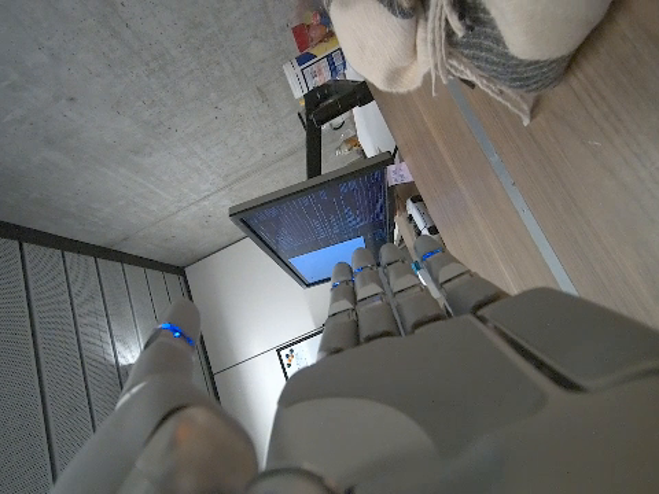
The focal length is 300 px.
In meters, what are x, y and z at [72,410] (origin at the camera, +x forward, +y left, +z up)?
(1.248, 1.150, -0.673)

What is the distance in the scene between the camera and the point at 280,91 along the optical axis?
135.0 centimetres

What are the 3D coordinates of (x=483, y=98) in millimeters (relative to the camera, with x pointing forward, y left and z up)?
(297, -140, 125)

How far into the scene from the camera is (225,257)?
2484 mm

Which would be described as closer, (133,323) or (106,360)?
(106,360)

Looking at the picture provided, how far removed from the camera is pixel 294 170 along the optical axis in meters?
1.967

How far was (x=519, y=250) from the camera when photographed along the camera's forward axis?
33.7cm

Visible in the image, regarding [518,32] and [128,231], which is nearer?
[518,32]

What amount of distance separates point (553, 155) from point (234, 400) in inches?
96.56

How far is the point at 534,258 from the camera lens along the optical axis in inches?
12.43

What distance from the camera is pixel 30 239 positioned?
4.478ft

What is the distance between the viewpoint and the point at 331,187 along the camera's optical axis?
2.190 feet

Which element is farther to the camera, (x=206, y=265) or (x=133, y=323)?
(x=206, y=265)

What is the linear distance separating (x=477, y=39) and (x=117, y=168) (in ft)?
5.041

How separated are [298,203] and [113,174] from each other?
1.127 meters

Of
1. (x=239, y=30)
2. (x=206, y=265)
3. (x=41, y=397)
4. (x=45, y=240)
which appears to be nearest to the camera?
(x=239, y=30)

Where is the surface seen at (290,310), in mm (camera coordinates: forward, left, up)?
(2309, 310, -457)

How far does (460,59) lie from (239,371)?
2.412 m

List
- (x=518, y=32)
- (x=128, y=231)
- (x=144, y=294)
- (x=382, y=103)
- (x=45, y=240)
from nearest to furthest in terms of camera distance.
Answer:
(x=518, y=32), (x=382, y=103), (x=45, y=240), (x=128, y=231), (x=144, y=294)

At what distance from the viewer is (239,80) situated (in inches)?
47.56

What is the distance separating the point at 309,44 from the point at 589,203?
1.052 meters

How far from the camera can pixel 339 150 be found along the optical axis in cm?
157.3

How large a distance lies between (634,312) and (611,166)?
9.8 centimetres
